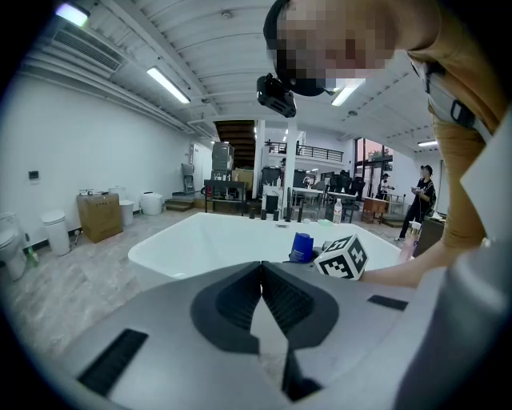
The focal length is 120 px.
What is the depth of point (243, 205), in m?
2.771
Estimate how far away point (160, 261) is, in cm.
50.2
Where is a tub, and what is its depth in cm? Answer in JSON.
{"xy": [215, 239], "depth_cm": 97.2}
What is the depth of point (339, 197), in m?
2.837
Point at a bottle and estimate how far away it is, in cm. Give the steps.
Position in the image: (301, 247)
Opposite edges: (292, 247), (313, 249)
Apparent size = sqrt((313 - 292)**2 + (249 - 247)**2) = 21 px
Real size ~ 5.4 cm
Distance = focal length * real size / apparent size = 120 * 5.4 / 21 = 30.9 cm
